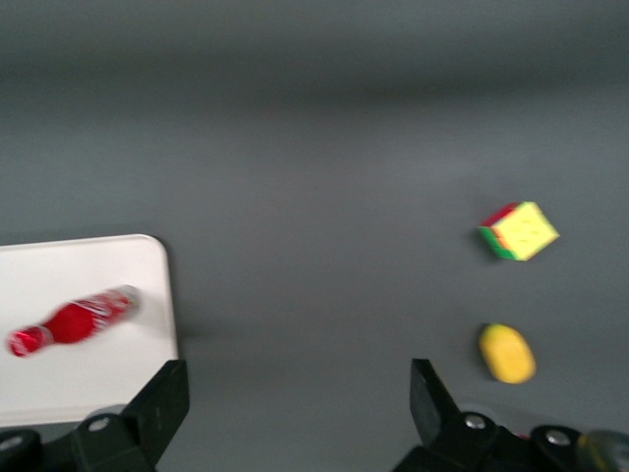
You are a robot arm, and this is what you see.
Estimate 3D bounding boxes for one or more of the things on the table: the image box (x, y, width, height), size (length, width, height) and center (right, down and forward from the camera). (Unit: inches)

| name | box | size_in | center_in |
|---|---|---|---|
| yellow mango | [479, 324, 57, 60] | [3.0, 2.2, 1.9] | [10.1, 6.2, 20.0] |
| colorful puzzle cube | [479, 202, 80, 59] | [2.9, 2.8, 1.5] | [10.6, -0.2, 19.9] |

